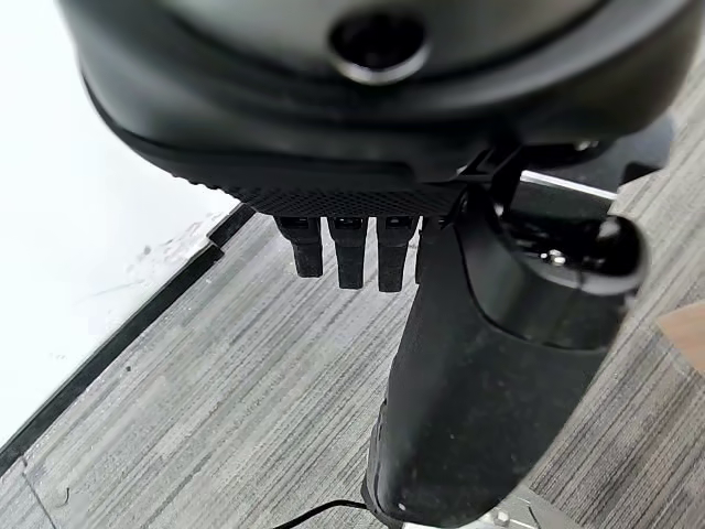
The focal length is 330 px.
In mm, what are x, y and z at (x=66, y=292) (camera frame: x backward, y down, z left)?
(-610, 30, 551)

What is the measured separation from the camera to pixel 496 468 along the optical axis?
73mm

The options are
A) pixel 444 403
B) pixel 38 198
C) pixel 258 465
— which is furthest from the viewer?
pixel 258 465

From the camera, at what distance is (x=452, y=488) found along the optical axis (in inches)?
3.17

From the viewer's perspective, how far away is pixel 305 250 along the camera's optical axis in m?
0.151

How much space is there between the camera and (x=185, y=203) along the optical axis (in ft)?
2.214

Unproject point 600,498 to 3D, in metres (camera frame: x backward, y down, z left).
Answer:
(-0.527, 0.352, -0.367)

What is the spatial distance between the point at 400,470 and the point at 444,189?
0.069 metres

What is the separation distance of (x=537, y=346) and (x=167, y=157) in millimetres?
73

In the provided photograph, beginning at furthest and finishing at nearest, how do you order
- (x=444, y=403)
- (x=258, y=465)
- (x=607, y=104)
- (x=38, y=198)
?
(x=258, y=465)
(x=38, y=198)
(x=444, y=403)
(x=607, y=104)

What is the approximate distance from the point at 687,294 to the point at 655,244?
0.346 feet

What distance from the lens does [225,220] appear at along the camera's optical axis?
0.776 metres

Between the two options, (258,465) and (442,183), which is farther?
(258,465)

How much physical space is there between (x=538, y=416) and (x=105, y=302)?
2.740 feet

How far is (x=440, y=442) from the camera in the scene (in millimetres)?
75

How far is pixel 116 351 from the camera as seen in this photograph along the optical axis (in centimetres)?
72.2

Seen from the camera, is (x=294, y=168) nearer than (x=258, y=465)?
Yes

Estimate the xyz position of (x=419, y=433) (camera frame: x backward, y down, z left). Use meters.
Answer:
(-0.077, 0.036, -0.012)

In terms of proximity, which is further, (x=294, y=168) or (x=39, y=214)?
(x=39, y=214)

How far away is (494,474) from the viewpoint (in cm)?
7.4

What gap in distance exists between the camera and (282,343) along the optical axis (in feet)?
2.247

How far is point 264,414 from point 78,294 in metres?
0.415

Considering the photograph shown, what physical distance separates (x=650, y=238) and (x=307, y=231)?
76.3 centimetres
